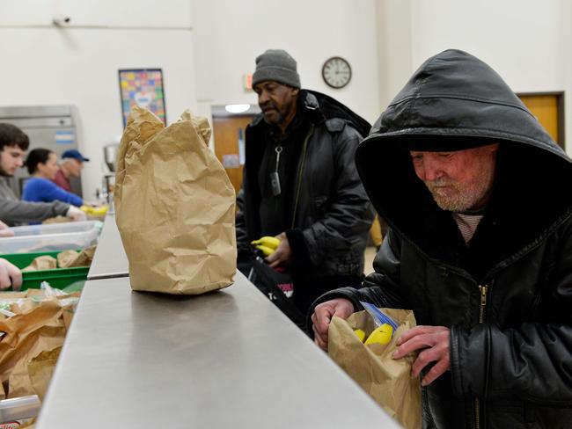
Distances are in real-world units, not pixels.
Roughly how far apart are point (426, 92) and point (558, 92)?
281 inches

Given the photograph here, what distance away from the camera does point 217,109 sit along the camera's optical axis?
739 centimetres

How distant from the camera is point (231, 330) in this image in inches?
27.8

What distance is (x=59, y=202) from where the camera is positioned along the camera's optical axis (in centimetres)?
353

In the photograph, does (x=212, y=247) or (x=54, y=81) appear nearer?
(x=212, y=247)

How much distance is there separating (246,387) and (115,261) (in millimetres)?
814

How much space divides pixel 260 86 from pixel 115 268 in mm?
1755

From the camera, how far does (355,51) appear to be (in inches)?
299

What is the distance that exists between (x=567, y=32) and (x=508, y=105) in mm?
7221

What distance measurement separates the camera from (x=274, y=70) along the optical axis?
2.63 metres

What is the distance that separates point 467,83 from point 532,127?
6.9 inches

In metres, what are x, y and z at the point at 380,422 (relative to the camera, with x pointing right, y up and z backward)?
(0.08, -0.18, -0.44)

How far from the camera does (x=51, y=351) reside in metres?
0.90

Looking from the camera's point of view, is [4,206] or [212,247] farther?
[4,206]

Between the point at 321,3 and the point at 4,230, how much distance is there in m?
6.29

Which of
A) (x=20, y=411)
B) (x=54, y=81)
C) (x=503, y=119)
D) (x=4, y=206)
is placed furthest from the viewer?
(x=54, y=81)

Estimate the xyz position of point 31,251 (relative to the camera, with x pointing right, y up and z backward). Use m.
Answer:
(-1.01, -0.15, -2.05)

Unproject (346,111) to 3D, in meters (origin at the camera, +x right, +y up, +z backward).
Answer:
(0.30, 0.52, -2.62)

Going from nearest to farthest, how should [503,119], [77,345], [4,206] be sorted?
[77,345]
[503,119]
[4,206]

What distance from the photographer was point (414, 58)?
273 inches

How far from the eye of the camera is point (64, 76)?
6.26 meters

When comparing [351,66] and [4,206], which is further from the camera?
[351,66]

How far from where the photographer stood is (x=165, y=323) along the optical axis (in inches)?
29.9
